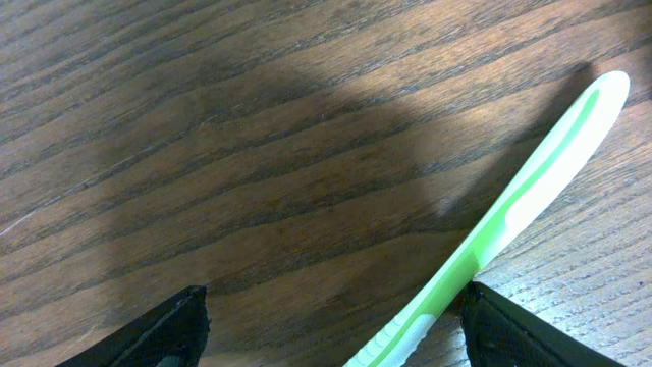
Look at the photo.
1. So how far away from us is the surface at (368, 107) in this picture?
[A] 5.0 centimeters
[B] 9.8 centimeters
B
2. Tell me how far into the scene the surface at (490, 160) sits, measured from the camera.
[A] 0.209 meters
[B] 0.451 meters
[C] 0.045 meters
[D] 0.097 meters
D
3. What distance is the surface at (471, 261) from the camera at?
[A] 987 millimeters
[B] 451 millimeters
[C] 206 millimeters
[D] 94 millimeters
D
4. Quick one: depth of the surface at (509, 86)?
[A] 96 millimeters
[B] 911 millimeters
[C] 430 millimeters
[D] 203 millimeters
A
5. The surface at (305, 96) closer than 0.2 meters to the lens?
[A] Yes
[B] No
A
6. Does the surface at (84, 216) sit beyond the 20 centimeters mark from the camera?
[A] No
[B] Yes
A
